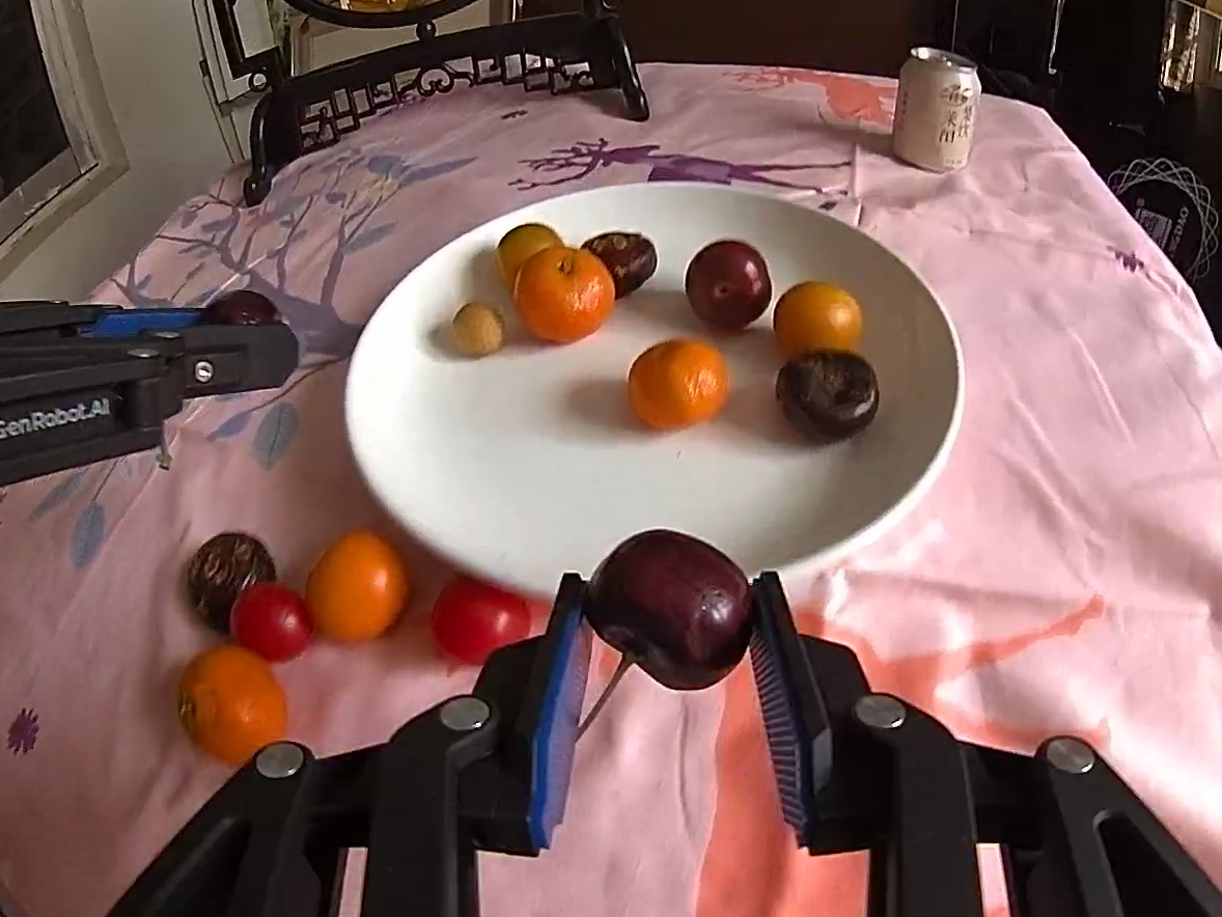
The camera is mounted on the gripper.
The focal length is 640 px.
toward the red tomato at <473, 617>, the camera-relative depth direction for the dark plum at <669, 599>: farther
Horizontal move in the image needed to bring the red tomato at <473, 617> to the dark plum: right.
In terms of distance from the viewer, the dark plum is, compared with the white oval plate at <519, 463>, closer.
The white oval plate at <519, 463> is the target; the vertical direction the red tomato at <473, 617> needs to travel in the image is up.
